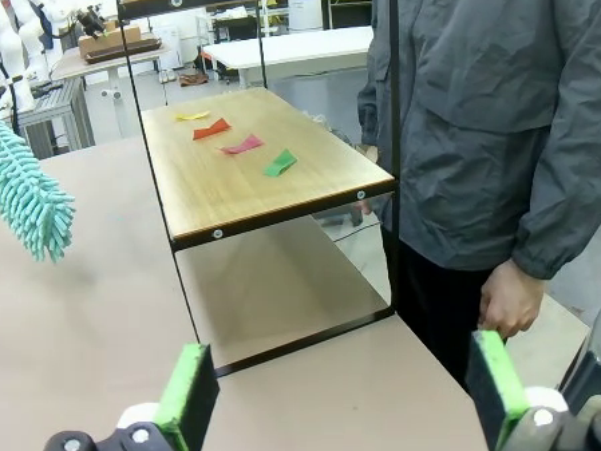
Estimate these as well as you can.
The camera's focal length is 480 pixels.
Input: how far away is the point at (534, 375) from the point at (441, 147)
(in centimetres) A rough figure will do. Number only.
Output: 116
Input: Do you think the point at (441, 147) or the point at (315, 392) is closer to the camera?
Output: point at (315, 392)
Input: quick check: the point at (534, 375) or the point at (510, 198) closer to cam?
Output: point at (510, 198)
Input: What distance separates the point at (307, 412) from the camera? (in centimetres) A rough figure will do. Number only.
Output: 41
